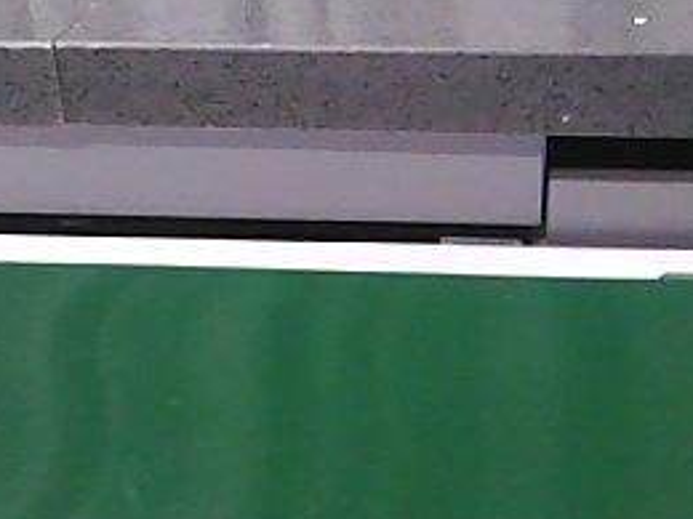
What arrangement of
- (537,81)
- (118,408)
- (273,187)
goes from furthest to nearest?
(273,187), (537,81), (118,408)

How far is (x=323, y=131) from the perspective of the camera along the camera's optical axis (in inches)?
23.58

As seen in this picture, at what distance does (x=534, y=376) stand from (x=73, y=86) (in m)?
0.306

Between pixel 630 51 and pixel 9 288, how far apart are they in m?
0.284

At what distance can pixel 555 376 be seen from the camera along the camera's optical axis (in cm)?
37.0

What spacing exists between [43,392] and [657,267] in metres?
0.315

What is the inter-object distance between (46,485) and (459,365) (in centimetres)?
12.1

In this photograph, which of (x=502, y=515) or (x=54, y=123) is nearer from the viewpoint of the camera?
(x=502, y=515)

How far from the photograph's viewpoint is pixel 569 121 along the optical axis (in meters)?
0.574

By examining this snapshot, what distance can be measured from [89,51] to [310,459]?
30.8cm

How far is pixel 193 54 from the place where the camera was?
1.908 feet

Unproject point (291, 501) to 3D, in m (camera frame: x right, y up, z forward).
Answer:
(-0.013, -0.059, 0.319)

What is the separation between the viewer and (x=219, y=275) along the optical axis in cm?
43.0

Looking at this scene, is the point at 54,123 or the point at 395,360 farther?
the point at 54,123

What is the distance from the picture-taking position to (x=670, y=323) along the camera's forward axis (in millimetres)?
395

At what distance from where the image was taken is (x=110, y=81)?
1.941 ft

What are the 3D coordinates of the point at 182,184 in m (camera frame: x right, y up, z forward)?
(-0.077, 0.035, 0.619)

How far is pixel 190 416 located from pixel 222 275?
84mm

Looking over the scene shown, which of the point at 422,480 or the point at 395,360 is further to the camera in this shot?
the point at 395,360

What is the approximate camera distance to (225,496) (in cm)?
32.2

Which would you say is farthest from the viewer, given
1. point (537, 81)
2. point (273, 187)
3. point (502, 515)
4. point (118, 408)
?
point (273, 187)

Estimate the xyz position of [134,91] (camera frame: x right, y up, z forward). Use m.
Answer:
(-0.095, 0.075, 0.593)

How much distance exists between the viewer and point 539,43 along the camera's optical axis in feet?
1.885
